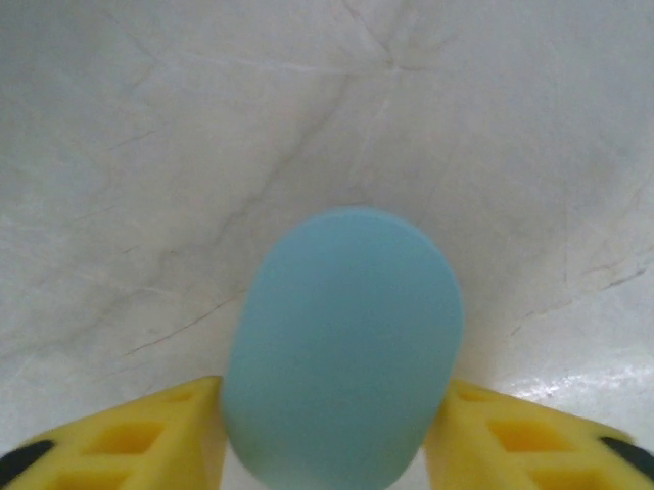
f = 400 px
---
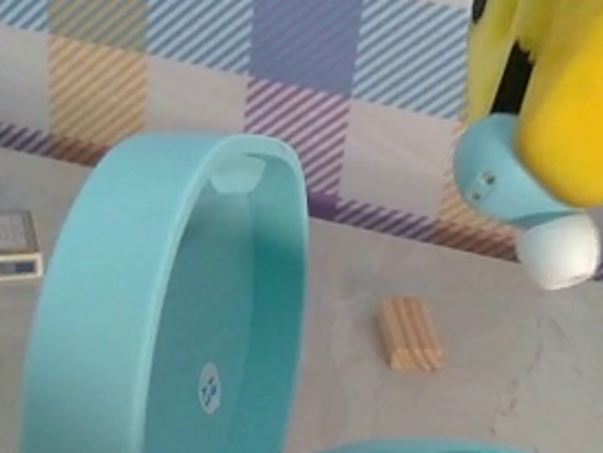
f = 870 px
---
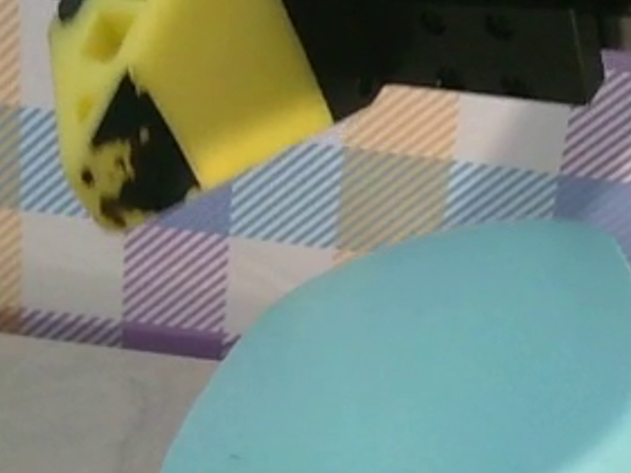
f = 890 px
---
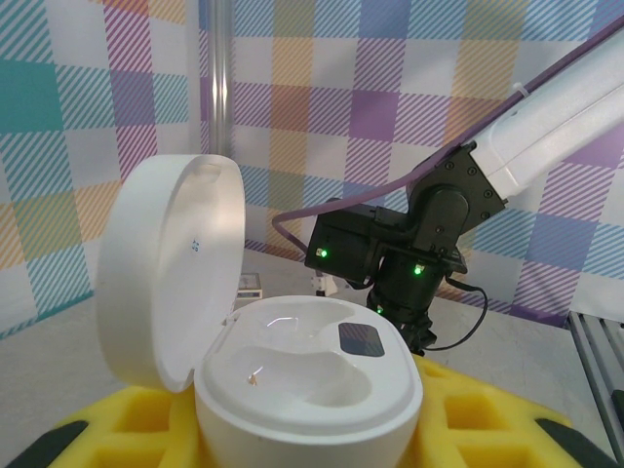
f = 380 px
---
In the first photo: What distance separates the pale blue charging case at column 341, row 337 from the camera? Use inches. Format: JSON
{"answer_in": 3}
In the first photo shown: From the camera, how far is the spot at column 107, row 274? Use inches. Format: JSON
{"answer_in": 4}
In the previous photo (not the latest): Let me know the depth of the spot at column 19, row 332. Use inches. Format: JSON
{"answer_in": 32}
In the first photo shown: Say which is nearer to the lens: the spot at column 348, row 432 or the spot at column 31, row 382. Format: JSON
{"answer": "spot at column 348, row 432"}
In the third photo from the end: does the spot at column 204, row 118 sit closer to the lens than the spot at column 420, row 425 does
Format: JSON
{"answer": false}
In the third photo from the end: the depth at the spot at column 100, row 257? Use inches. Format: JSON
{"answer_in": 2}
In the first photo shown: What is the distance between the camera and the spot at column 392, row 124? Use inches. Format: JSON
{"answer_in": 4}
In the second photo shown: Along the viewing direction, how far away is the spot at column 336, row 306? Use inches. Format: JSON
{"answer_in": 22}
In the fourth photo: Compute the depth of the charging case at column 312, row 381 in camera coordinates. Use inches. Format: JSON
{"answer_in": 3}
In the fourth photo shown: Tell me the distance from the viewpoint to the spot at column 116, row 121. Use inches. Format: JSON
{"answer_in": 25}
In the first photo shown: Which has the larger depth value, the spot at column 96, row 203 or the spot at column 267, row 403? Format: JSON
{"answer": "spot at column 96, row 203"}
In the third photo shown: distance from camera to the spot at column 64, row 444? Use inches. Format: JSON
{"answer_in": 23}
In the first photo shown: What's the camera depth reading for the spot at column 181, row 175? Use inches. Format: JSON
{"answer_in": 4}
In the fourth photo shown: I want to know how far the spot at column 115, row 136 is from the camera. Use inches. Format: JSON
{"answer_in": 25}
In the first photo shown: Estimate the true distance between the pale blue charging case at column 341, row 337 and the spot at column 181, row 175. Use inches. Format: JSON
{"answer_in": 2}
